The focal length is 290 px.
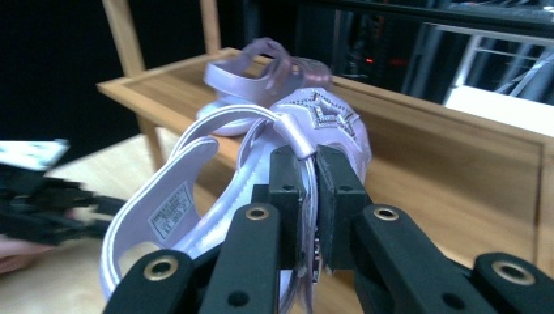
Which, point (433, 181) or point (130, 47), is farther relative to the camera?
point (130, 47)

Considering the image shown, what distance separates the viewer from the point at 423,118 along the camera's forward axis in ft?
1.01

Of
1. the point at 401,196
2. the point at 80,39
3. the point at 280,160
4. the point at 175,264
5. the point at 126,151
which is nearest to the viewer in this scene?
the point at 175,264

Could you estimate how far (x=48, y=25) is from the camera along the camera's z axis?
86.7 cm

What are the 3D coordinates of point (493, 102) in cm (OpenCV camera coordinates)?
(110.5, -27.5, 143.7)

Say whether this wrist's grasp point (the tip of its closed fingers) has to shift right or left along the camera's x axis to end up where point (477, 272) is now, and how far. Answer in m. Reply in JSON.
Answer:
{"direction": "right", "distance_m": 0.031}

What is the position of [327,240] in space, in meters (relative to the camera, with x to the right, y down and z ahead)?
(0.015, 0.024, 0.083)

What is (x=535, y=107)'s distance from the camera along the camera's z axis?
1.35 meters

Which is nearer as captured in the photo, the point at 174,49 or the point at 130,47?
the point at 130,47

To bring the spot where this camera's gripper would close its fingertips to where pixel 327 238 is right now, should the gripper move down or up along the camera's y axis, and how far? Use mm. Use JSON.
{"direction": "down", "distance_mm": 17}

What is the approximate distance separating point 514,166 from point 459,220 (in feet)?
0.33

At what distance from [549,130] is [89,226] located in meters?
1.84

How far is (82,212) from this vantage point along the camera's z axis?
40.5 centimetres

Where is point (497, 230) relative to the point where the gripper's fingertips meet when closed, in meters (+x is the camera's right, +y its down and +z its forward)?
(0.134, 0.042, 0.070)

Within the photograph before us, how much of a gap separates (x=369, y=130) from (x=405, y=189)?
0.09 meters

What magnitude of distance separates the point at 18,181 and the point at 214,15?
14.00 inches

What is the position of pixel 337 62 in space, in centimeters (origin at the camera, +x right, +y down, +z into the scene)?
(32.9, -50.7, 152.4)

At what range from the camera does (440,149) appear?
0.854ft

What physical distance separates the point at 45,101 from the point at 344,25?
51.81 inches

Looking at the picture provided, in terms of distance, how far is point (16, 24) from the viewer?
2.680 ft

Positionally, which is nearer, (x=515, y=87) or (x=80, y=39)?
(x=80, y=39)

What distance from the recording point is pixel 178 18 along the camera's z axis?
121.2 centimetres

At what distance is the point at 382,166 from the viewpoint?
23.9cm

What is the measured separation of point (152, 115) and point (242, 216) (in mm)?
268

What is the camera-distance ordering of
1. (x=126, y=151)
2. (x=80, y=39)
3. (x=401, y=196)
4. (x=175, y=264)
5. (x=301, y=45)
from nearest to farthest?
(x=175, y=264) < (x=401, y=196) < (x=126, y=151) < (x=80, y=39) < (x=301, y=45)

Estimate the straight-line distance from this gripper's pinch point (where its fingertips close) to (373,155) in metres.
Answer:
0.16

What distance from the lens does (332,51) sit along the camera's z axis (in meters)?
1.50
